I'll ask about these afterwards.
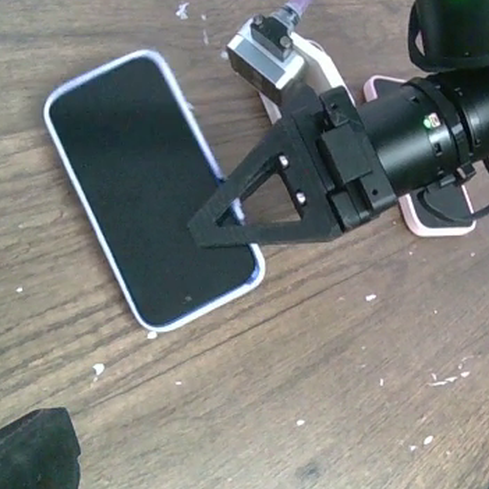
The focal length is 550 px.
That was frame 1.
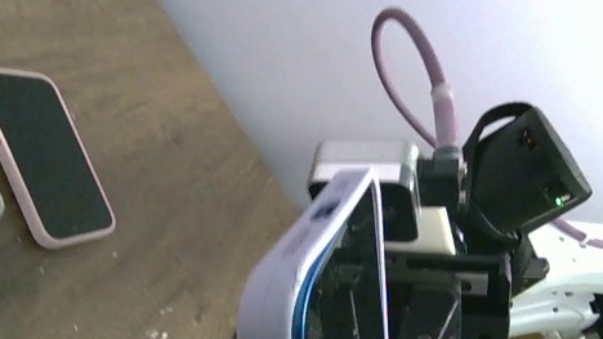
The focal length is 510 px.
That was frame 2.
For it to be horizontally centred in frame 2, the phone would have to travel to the right.
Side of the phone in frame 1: left.
